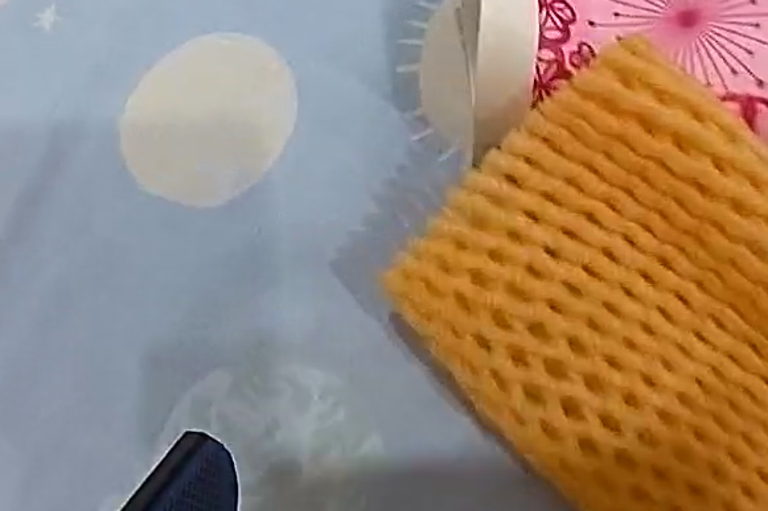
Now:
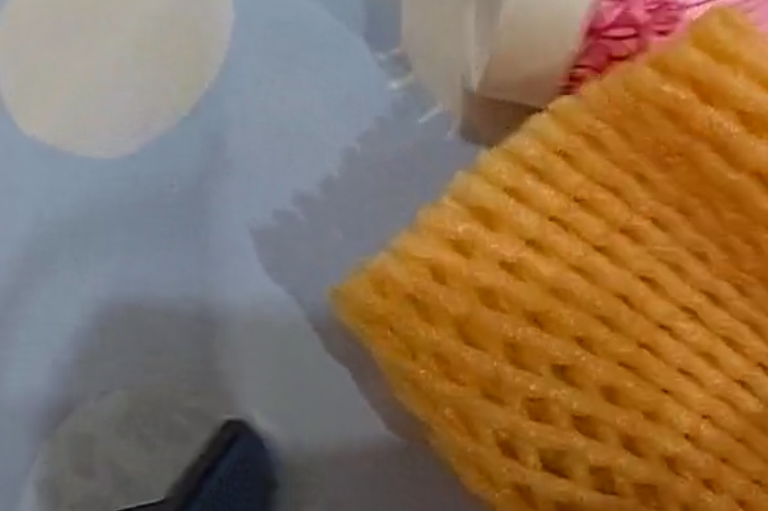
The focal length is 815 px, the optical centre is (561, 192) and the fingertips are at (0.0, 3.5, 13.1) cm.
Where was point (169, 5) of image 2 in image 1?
[248, 93]
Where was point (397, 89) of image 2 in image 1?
[420, 139]
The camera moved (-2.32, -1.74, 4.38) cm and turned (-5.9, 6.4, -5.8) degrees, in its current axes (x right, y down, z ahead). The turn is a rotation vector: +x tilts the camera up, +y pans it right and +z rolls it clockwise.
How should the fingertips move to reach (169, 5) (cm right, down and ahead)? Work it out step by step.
In image 1: (248, 93)
Lens distortion: too large to triangulate
Depth ≈ 13.7 cm
Right of the camera ≈ -7.3 cm
Down from the camera ≈ -3.5 cm
Offset = (right, down, depth) - fingertips = (-7.3, -3.5, 13.7) - (0.0, 3.5, 13.1) = (-7.3, -7.0, 0.6) cm
Would closing now pinch that exact spot? no
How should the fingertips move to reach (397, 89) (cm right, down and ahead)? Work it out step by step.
In image 1: (420, 139)
Lens distortion: small
With the camera's turn undone = (420, 139) rotated by (5.9, -6.4, 5.8) degrees = (332, 32)
Shift in x = 332 - 397 = -65 px
Pixels from centre = 332 - 561 = -229 px
Depth = (focal length * move right - pixels from centre * move ahead) / shift = (815 * (-2.32) - (-229) * 4.38) / (-65) = (-1890.8 - (-1003.02)) / (-65) = -887.78 / (-65) = 13.7 cm
Right of the camera = (x - centre x) * depth / focal length = (397 - 561) * 13.7 / 815 = -2.8 cm
Down from the camera = (y - centre y) * depth / focal length = (89 - 192) * 13.7 / 815 = -1.7 cm
Offset = (right, down, depth) - fingertips = (-2.8, -1.7, 13.7) - (0.0, 3.5, 13.1) = (-2.8, -5.2, 0.6) cm
Would closing now pinch that exact spot? no
